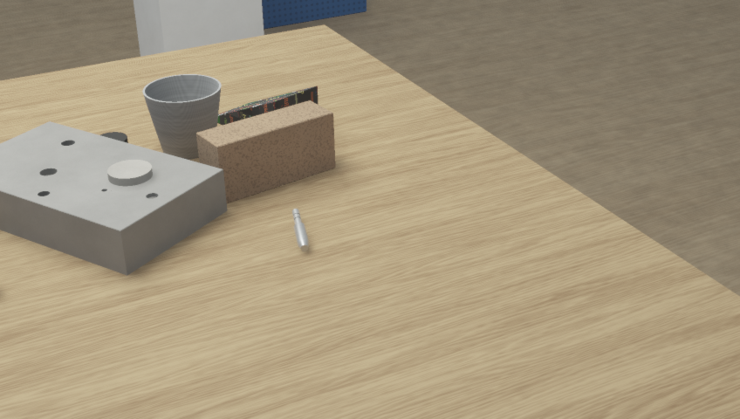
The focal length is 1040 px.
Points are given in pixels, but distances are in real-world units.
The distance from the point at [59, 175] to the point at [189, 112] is 15 centimeters.
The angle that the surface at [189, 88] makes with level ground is 80°.
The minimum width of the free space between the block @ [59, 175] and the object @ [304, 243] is 6 centimeters.
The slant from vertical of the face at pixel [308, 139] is 0°.
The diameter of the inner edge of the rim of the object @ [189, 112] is 7 centimeters.
